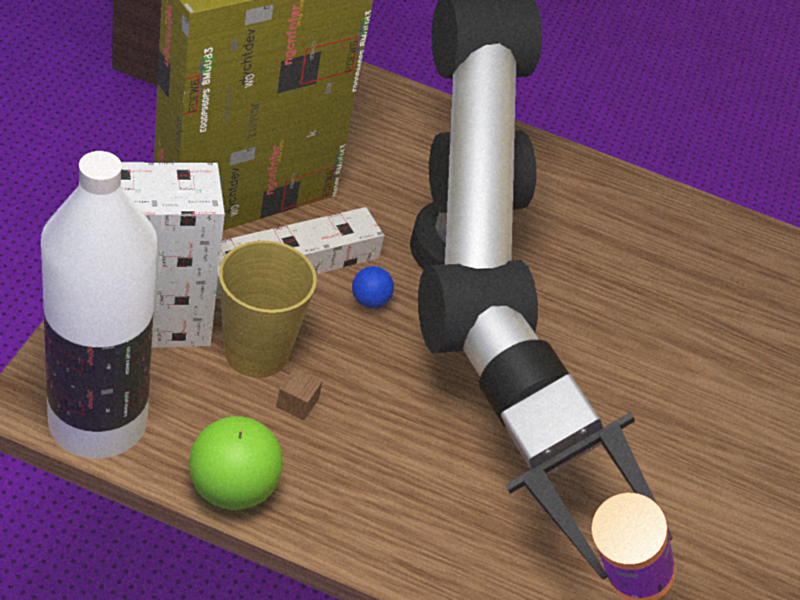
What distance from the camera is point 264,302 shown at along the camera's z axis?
125.9cm

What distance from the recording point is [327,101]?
4.297ft

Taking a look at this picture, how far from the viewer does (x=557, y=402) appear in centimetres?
108.9

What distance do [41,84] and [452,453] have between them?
1647 millimetres

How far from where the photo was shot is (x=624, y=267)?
1.436m

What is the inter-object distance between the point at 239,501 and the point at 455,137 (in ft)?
1.290

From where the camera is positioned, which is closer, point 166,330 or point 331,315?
point 166,330

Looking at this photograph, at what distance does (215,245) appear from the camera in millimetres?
1156

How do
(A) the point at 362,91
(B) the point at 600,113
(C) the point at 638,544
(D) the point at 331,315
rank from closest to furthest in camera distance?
(C) the point at 638,544 → (D) the point at 331,315 → (A) the point at 362,91 → (B) the point at 600,113

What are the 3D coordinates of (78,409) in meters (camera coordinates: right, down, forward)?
(-0.272, 0.093, 1.102)

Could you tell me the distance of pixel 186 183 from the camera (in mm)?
1144

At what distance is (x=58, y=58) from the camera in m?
2.634

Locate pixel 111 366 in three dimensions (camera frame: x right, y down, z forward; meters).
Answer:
(-0.235, 0.054, 1.062)

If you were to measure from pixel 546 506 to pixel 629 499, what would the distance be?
10.0 centimetres

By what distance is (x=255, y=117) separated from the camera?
126.8cm

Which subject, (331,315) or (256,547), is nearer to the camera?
(256,547)

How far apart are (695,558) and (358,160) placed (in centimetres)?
58.0
